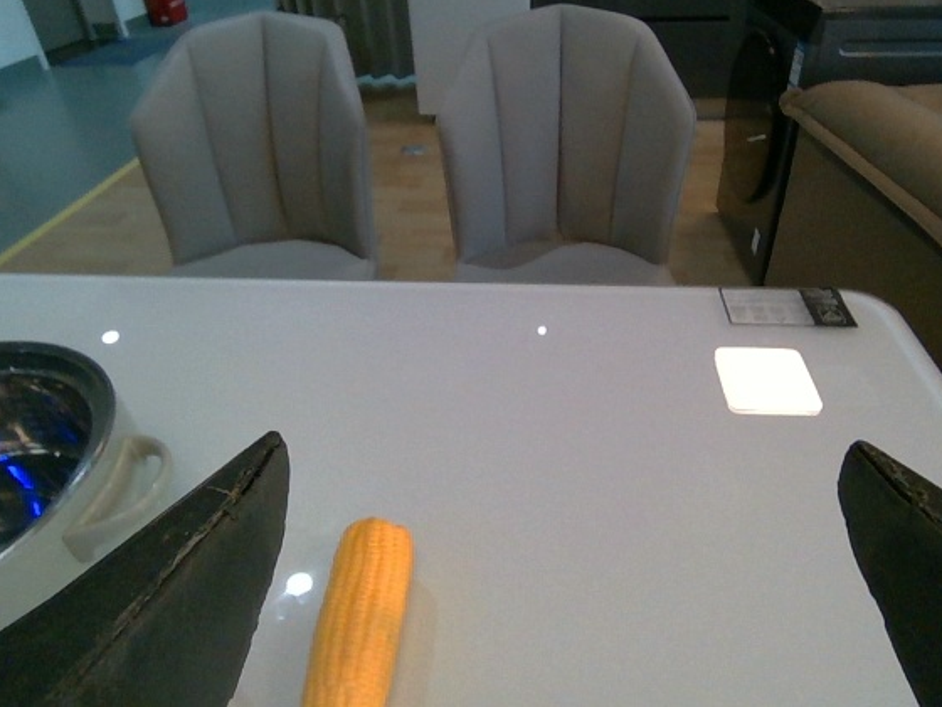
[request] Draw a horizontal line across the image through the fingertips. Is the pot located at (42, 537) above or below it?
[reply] below
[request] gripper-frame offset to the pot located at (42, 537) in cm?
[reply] 24.9 to the left, 20.3 down and 16.1 forward
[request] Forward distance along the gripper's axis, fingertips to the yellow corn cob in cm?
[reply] 15.9
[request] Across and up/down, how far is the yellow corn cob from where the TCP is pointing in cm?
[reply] 9.4 to the left and 27.9 down
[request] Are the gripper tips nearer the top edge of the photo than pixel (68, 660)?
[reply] yes
